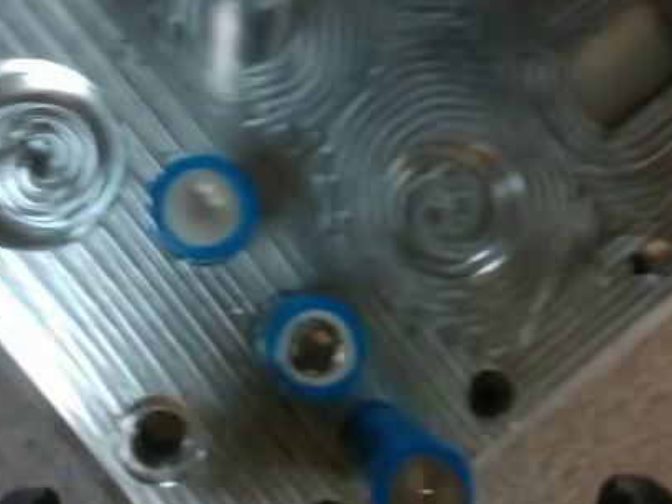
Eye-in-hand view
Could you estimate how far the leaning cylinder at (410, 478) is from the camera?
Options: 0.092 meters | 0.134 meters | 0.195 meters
0.195 meters
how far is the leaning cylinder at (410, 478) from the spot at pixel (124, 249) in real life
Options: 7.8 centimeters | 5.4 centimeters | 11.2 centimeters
7.8 centimeters
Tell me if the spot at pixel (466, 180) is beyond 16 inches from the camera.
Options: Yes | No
No
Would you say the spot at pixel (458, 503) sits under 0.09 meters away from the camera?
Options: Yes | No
No
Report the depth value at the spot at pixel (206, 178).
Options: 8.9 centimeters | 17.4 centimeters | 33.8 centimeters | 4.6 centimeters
17.4 centimeters
